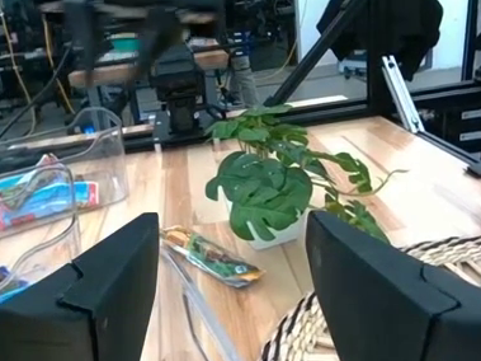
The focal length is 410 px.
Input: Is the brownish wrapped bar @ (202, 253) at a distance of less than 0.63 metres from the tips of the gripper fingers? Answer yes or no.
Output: Yes.
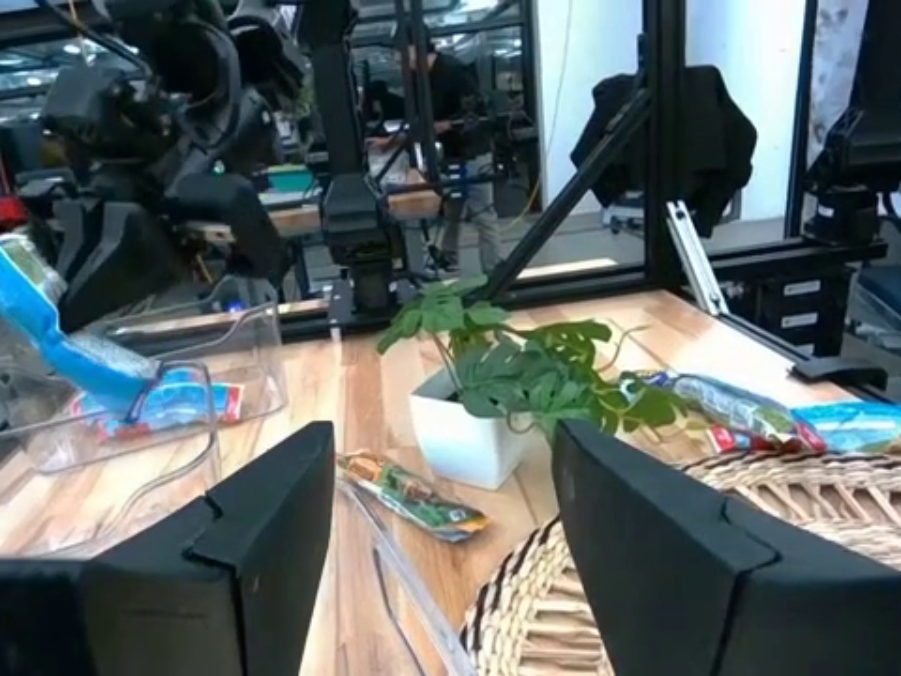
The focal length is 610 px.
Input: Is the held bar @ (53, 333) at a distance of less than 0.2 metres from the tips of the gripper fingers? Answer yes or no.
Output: No.
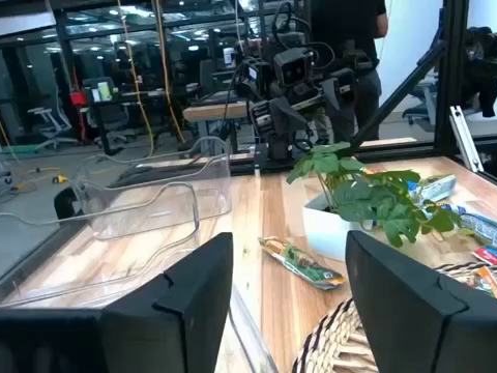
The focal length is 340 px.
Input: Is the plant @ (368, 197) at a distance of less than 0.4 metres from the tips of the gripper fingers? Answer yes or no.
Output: Yes.
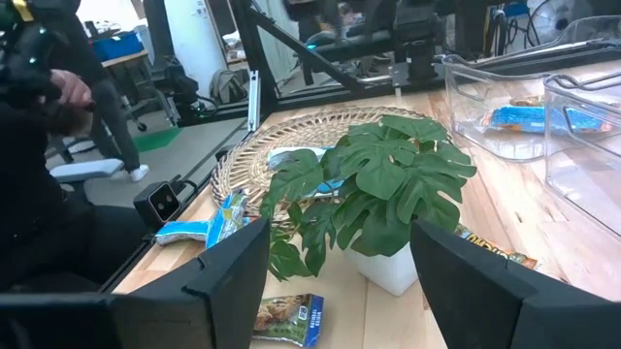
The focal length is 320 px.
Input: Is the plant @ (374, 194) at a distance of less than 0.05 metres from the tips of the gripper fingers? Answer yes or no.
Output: No.
